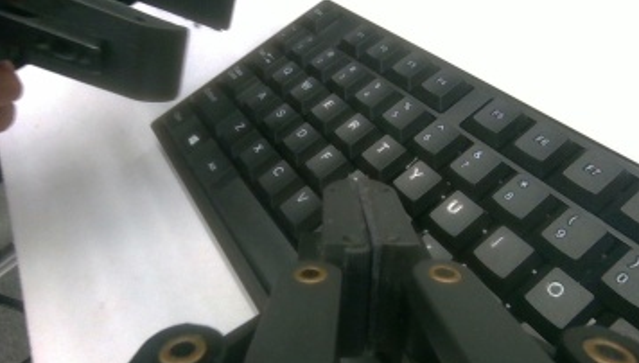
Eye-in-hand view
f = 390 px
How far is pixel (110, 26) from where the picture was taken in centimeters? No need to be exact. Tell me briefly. Around 10 cm.
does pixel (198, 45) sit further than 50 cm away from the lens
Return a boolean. False
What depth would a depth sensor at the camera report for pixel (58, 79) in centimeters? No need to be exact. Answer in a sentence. That's 30 cm.
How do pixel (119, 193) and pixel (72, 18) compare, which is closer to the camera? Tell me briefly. Pixel (72, 18), it seems.
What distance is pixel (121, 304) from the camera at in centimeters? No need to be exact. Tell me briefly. About 17 cm.
